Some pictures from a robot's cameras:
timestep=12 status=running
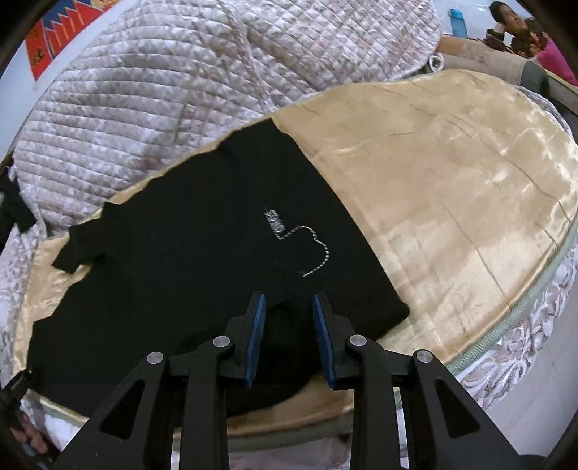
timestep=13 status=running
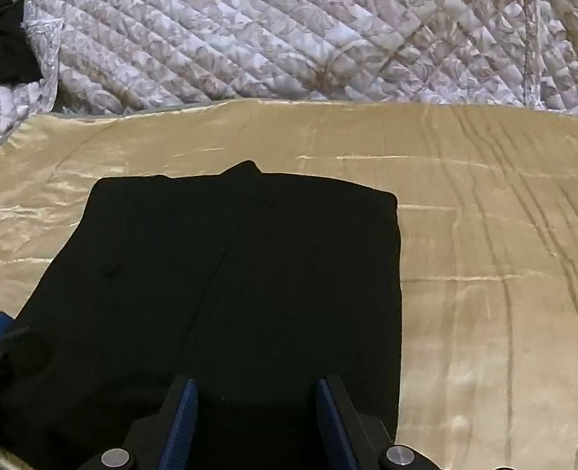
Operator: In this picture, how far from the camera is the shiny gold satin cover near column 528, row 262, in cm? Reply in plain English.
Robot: I'd say 18.2 cm.
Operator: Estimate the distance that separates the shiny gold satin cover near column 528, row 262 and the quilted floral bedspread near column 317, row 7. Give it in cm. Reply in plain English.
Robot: About 41.7 cm, straight-line.
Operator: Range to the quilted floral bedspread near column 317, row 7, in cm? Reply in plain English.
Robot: Maybe 43.5 cm.
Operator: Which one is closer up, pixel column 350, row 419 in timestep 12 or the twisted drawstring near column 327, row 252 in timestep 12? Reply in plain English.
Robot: Pixel column 350, row 419 in timestep 12 is closer.
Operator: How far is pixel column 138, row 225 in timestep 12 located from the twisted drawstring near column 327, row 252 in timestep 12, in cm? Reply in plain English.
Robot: Roughly 24.8 cm in a straight line.
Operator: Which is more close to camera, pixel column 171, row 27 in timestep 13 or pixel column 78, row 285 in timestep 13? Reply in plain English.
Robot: It looks like pixel column 78, row 285 in timestep 13 is nearer.
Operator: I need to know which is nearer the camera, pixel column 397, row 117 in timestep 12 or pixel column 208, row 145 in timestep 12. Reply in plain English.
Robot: I'd say pixel column 397, row 117 in timestep 12.
